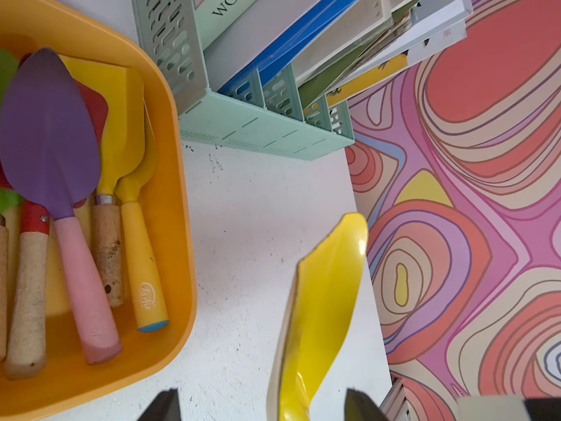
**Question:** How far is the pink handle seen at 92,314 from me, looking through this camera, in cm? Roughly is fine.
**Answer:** 22 centimeters

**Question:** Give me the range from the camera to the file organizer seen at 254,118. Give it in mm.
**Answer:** 339 millimeters

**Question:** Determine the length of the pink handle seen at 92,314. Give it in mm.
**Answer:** 101 millimeters

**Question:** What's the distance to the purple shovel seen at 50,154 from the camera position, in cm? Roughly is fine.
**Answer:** 22 centimeters

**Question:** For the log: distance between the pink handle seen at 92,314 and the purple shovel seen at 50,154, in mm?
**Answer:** 111 millimeters

